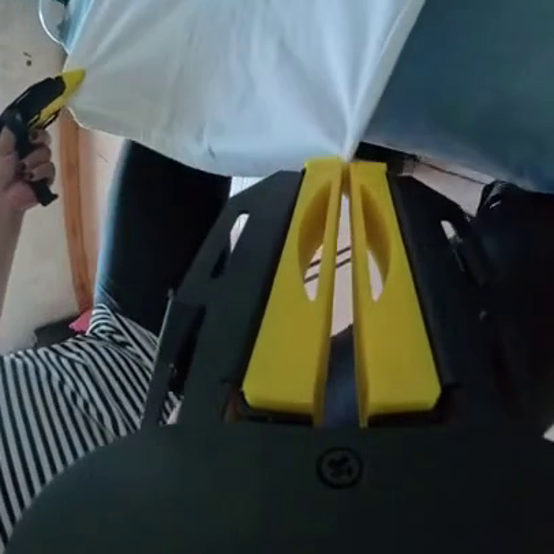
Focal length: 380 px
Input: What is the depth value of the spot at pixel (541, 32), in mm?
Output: 148 mm
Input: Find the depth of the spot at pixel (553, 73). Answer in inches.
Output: 6.0 in
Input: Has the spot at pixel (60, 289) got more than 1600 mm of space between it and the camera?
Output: Yes
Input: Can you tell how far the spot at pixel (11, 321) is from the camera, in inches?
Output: 140.5 in
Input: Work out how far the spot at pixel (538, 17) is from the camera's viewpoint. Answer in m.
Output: 0.145 m
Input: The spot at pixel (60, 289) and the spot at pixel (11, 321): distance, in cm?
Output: 63.8 cm
